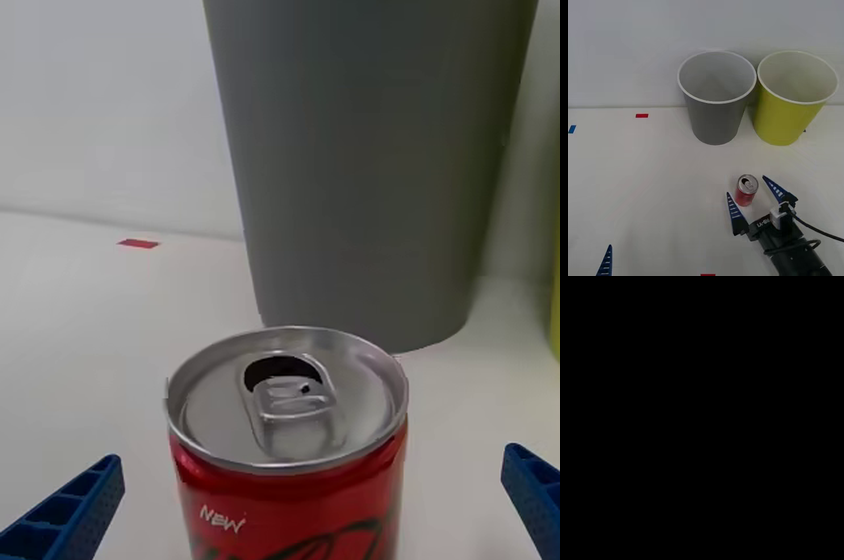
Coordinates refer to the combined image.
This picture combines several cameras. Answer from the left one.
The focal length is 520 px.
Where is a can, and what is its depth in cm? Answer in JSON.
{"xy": [289, 526], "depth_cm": 9.5}
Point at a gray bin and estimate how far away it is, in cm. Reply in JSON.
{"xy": [369, 116], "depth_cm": 25.1}
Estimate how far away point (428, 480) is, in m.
0.226
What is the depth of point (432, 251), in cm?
29.5
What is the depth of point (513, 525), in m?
0.203
